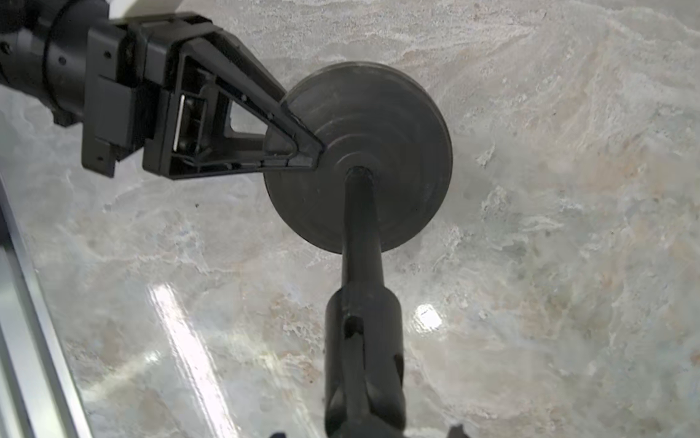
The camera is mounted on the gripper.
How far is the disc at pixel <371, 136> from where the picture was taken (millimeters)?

around 228 mm

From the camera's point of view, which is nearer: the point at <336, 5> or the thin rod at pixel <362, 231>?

the thin rod at pixel <362, 231>

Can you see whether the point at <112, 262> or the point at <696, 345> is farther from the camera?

the point at <112, 262>

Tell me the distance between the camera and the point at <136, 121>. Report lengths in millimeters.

around 195 mm

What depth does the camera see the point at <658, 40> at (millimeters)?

around 371 mm

